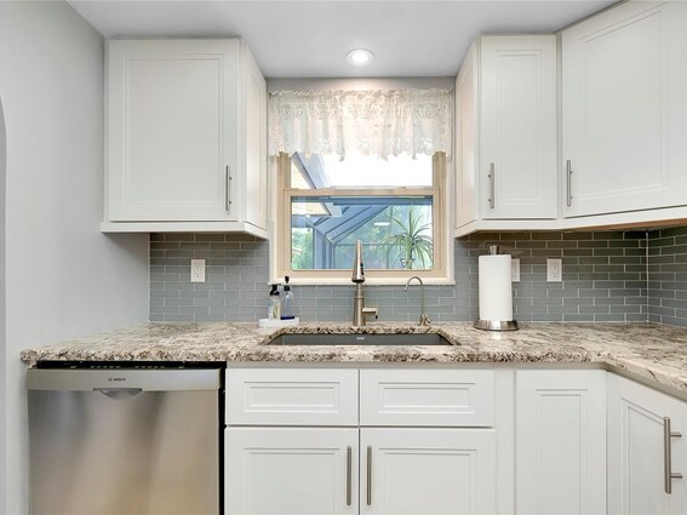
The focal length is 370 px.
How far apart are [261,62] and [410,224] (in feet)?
3.83

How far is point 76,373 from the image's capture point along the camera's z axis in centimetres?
135

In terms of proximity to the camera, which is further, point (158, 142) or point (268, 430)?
point (158, 142)

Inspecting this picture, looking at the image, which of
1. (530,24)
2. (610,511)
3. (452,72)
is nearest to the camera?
(610,511)

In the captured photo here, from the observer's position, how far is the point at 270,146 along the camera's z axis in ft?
6.90

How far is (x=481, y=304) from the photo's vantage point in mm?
1754

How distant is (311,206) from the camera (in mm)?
2194

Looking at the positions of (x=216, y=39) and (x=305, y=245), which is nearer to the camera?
(x=216, y=39)

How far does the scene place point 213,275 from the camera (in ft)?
6.91

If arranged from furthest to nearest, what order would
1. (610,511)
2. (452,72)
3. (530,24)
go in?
(452,72) → (530,24) → (610,511)

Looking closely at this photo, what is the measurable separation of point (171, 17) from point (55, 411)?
1605mm

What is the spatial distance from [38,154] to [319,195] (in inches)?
48.7

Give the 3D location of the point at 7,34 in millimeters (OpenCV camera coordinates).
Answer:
(-1131, -753, 1314)

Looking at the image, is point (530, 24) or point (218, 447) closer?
point (218, 447)

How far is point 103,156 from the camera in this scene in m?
1.76

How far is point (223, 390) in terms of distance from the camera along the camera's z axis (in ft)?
4.51

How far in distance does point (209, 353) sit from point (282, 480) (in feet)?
1.71

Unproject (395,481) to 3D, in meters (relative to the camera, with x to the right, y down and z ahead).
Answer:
(0.19, 0.80, 1.32)

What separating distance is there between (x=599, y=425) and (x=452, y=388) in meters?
0.53

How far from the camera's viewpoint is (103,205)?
1764mm

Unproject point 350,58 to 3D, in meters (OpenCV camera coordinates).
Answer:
(0.04, -1.00, 1.88)

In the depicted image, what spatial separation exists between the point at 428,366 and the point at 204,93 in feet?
4.96

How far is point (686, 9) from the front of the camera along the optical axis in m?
1.31
